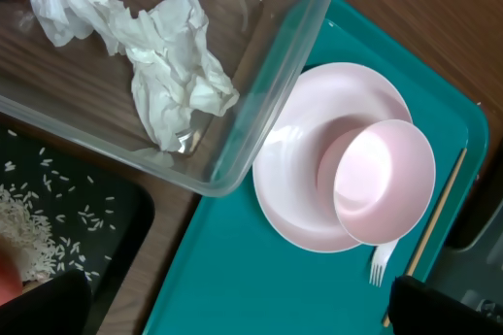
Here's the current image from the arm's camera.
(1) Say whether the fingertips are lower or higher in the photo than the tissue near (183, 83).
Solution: In the photo, the fingertips appear lower than the tissue near (183, 83).
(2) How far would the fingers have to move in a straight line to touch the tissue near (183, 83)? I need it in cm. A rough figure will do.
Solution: About 20 centimetres from the tissue near (183, 83).
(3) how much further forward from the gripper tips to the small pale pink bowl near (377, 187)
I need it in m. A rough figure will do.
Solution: 0.24 metres forward.
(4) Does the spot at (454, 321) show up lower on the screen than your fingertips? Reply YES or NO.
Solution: YES.
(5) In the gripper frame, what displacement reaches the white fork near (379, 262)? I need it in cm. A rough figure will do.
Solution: The TCP reaches the white fork near (379, 262) after a tool-frame translation of 16 centimetres right, 18 centimetres down and 21 centimetres forward.
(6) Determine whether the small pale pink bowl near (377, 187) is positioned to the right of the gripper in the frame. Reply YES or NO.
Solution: YES.
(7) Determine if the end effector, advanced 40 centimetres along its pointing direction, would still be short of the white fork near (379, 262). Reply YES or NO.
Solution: NO.
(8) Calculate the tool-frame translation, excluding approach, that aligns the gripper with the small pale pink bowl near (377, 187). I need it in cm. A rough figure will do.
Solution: Move the gripper 15 centimetres right and 9 centimetres down.
